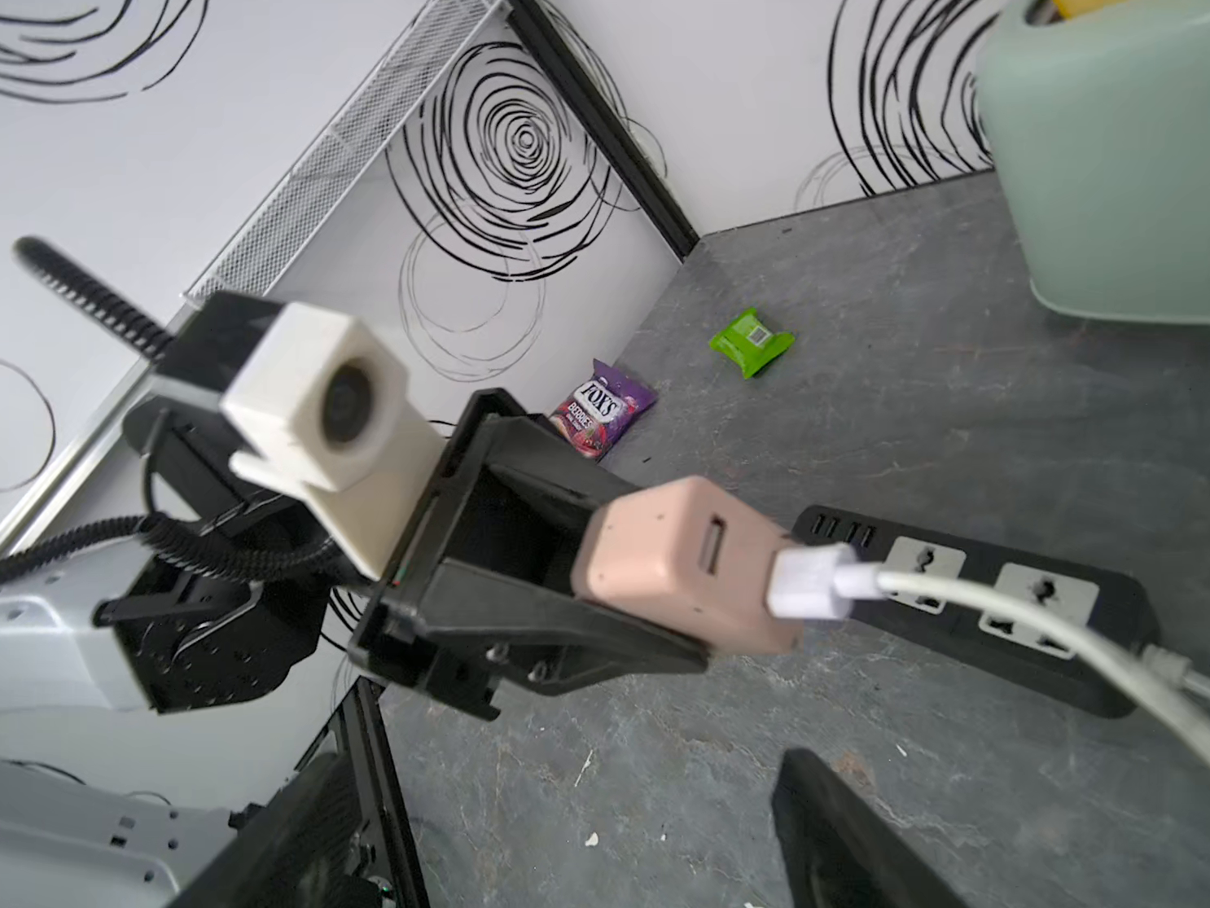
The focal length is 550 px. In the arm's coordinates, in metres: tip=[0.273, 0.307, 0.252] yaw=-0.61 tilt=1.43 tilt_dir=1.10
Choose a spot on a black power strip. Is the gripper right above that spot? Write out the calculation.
Black power strip: pixel (949, 630)
Spot straight below the gripper: below the picture
Error right in the picture ≈ 0.049 m
Error up in the picture ≈ 0.116 m
Picture right, in the arm's axes = (cos(yaw), sin(yaw)) = (cos(-0.61), sin(-0.61)) = (0.820, -0.573)
Picture up, in the arm's axes = (-sin(yaw), cos(yaw)) = (0.573, 0.820)
Move = error right * picture right + error up * picture up = 0.049 * (0.820, -0.573) + 0.116 * (0.573, 0.820) = (0.107, 0.067) m
Goal = tip + move = (0.273, 0.307) + (0.107, 0.067) = (0.380, 0.374) m
Distance to move = sqrt(0.107^2 + 0.067^2) = 0.126 m
Lined up (within 0.02 m)? 0.126 >= 0.02, so no
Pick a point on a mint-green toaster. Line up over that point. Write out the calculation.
Mint-green toaster: pixel (1177, 111)
Spot straight below the gripper: below the picture
Error right in the picture ≈ 0.219 m
Error up in the picture ≈ 0.204 m
Picture right, in the arm's axes = (cos(yaw), sin(yaw)) = (cos(-0.61), sin(-0.61)) = (0.820, -0.573)
Picture up, in the arm's axes = (-sin(yaw), cos(yaw)) = (0.573, 0.820)
Move = error right * picture right + error up * picture up = 0.219 * (0.820, -0.573) + 0.204 * (0.573, 0.820) = (0.296, 0.042) m
Goal = tip + move = (0.273, 0.307) + (0.296, 0.042) = (0.569, 0.349) m
Distance to move = sqrt(0.296^2 + 0.042^2) = 0.299 m
Already lined up (within 0.02 m)? 0.299 >= 0.02, so no
